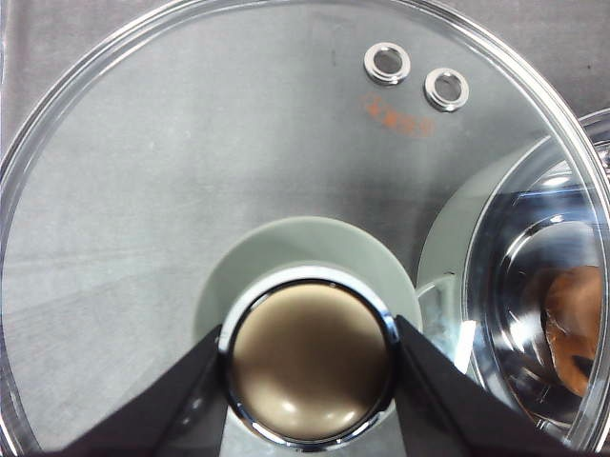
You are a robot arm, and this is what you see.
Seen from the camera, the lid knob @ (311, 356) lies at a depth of 10 cm.
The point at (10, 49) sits 44 cm from the camera.
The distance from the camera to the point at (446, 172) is 40 cm.
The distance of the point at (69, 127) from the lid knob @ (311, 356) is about 43 cm.
